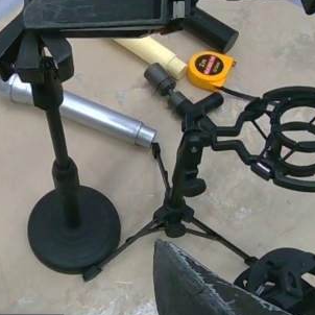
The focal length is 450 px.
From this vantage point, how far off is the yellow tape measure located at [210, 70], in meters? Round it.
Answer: The photo places the yellow tape measure located at [210, 70] at a depth of 0.65m.
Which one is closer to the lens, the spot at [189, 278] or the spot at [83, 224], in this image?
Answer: Between the spot at [189, 278] and the spot at [83, 224], the one that comes first in depth is the spot at [189, 278].
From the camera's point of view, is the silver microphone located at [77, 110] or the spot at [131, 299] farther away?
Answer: Looking at the spot at [131, 299] and the silver microphone located at [77, 110], the one further back is the silver microphone located at [77, 110].
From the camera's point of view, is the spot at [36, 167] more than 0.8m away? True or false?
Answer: false
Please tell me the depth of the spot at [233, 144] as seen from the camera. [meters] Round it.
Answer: The camera is separated from the spot at [233, 144] by 0.38m.
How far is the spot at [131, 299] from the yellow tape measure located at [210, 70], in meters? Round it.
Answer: The distance of the spot at [131, 299] from the yellow tape measure located at [210, 70] is about 0.34m.
